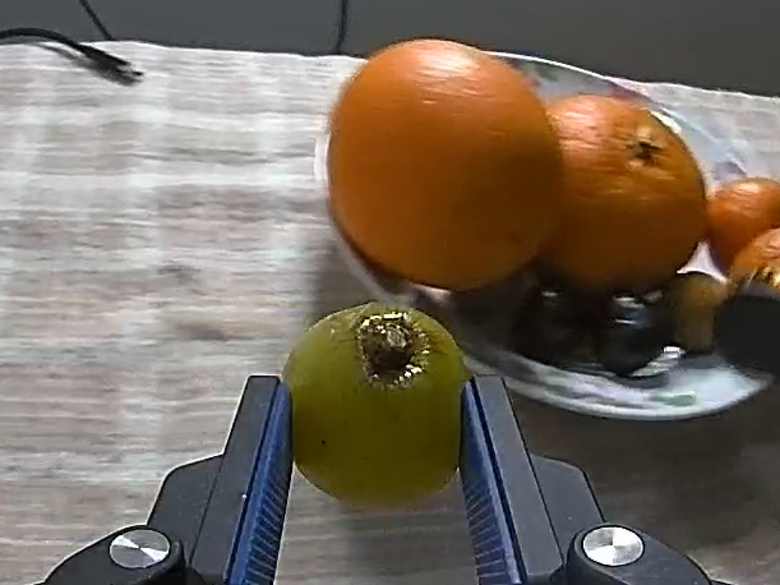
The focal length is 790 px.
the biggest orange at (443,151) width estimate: 63 millimeters.
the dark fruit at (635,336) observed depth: 222 millimeters.
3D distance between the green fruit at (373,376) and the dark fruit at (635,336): 132 millimeters.
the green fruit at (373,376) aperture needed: 26 millimeters.
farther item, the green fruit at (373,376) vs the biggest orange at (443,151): The biggest orange.
